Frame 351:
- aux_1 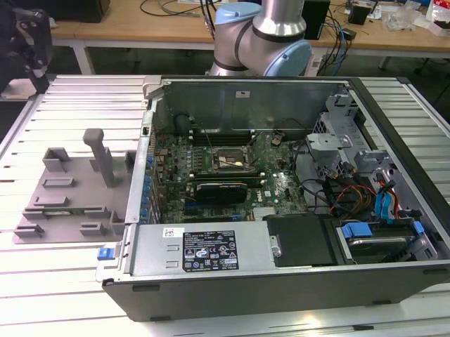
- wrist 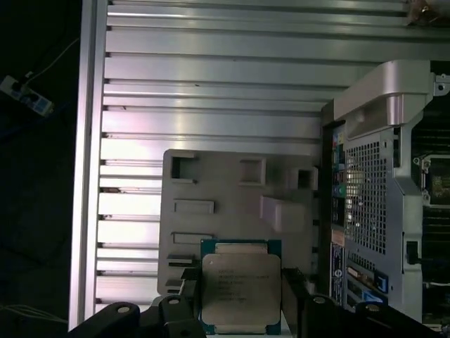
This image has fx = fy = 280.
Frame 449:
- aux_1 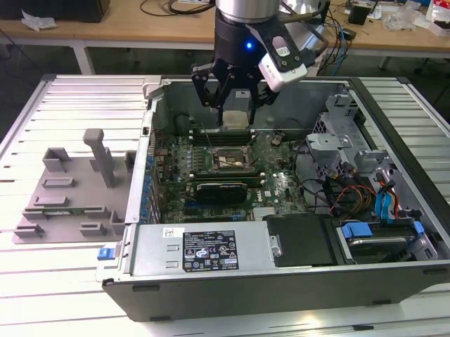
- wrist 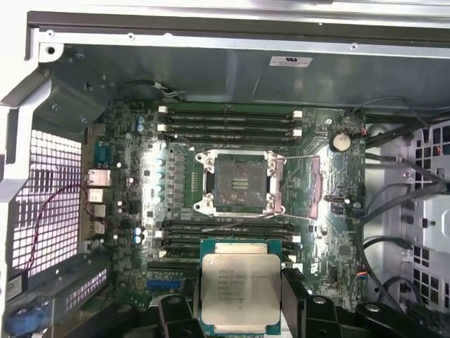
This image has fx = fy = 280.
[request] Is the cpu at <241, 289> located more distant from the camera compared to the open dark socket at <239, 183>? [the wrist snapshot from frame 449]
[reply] No
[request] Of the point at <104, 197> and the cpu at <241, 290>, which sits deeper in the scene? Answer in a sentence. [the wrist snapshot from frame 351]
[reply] Of the point at <104, 197> and the cpu at <241, 290>, the more distant from the viewpoint is the point at <104, 197>.
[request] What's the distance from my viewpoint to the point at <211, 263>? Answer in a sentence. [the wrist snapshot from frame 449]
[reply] Relative to the camera, the point at <211, 263> sits at a depth of 14.5 cm.
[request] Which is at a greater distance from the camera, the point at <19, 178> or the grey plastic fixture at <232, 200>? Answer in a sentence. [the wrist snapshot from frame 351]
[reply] Ranking the point at <19, 178> and the grey plastic fixture at <232, 200> by depth, the farther comes out as the point at <19, 178>.
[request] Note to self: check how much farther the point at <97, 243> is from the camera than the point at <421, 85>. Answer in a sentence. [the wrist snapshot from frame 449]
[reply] The point at <97, 243> is more remote from the camera than the point at <421, 85> by 7.2 cm.
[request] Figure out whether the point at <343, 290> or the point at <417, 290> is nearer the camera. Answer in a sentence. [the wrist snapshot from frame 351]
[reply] Of the point at <417, 290> and the point at <343, 290>, the lower depth value goes to the point at <417, 290>.
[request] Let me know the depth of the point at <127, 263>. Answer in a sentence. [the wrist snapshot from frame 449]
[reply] The point at <127, 263> sits 31.4 cm from the camera.
